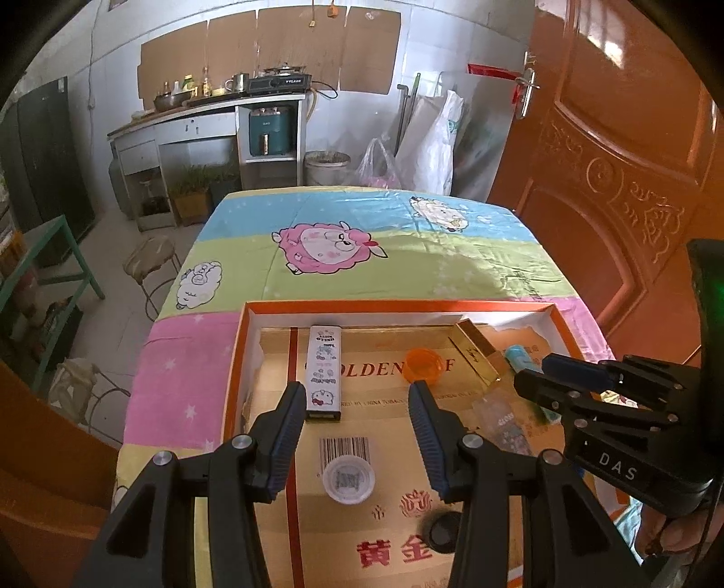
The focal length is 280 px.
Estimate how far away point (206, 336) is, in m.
0.215
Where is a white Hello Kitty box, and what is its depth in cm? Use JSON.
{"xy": [324, 372], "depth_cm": 18.8}
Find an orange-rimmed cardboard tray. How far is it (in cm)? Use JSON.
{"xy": [388, 306], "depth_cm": 22.2}
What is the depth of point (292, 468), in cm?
15.1
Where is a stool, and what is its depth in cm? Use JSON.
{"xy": [151, 260], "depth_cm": 83.0}
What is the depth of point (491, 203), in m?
0.874
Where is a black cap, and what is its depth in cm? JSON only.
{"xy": [441, 532], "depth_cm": 12.6}
